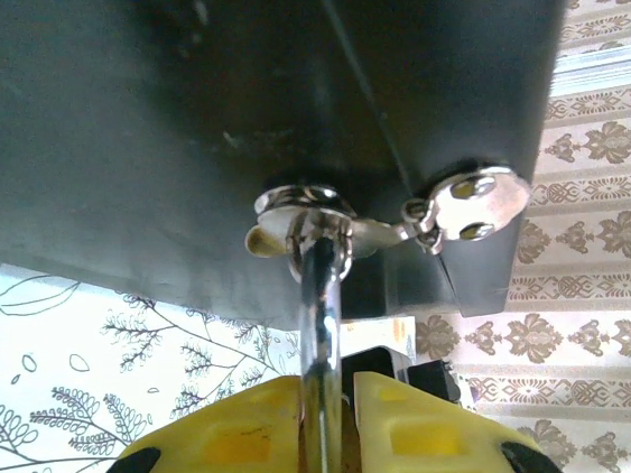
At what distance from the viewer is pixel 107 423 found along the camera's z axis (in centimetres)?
11.6

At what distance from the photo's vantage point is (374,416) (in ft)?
0.234

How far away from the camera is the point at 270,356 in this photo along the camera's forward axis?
20.6 cm

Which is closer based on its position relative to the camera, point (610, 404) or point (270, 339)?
point (270, 339)

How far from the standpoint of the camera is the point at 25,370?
9.7cm

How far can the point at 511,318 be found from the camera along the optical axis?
2.038 ft

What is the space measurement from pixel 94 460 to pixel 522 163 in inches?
4.77

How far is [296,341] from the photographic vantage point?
23.5 centimetres

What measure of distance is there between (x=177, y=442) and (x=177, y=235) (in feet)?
0.125

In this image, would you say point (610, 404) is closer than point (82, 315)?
No

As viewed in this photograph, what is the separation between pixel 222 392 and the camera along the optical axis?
0.167 m

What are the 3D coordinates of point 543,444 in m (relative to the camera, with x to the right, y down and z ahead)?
(0.300, 0.274, 0.566)

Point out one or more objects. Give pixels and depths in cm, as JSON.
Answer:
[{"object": "padlock", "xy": [318, 291], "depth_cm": 6.9}, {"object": "painted box", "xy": [185, 101], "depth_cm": 5.4}]

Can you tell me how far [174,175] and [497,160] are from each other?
4.9 cm

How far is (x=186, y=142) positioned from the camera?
0.200 feet

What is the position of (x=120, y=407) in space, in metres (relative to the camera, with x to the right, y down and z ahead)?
(-0.054, 0.047, 0.121)

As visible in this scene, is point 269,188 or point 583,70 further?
point 583,70

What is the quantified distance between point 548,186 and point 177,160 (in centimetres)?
69.9
